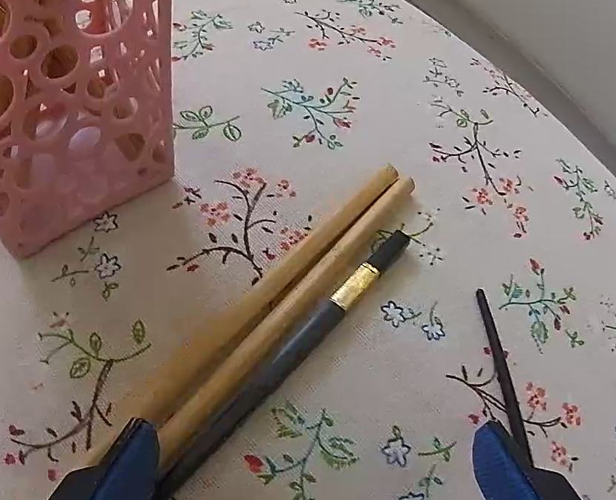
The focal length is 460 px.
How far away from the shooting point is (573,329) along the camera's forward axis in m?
0.164

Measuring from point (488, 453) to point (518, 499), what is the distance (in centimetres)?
2.0

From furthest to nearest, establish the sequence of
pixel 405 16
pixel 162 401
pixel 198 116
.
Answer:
pixel 405 16, pixel 198 116, pixel 162 401

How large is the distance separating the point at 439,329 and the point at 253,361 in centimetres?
6.5

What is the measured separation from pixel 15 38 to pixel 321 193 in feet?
0.389

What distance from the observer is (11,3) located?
69mm

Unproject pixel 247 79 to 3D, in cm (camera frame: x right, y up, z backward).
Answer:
(-2.7, 7.7, -19.4)

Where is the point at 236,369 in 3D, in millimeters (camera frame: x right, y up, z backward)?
(-21, -35, -130)

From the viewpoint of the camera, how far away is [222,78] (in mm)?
191

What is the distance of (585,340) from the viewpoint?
6.38 inches

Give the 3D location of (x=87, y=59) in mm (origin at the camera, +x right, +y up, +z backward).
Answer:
(-55, 49, -98)

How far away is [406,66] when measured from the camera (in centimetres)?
22.0

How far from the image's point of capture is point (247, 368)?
0.131 m

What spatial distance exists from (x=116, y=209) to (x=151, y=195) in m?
0.014

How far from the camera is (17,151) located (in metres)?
0.105

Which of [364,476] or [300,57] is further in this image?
[300,57]

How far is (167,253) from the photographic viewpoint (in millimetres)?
147

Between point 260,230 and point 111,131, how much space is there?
0.061 metres

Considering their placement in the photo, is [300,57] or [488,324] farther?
[300,57]

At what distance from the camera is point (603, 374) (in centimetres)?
15.6

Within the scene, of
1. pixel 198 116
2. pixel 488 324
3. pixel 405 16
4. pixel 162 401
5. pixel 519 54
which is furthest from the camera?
pixel 519 54

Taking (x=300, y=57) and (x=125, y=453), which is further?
(x=300, y=57)

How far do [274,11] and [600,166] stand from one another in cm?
20.1
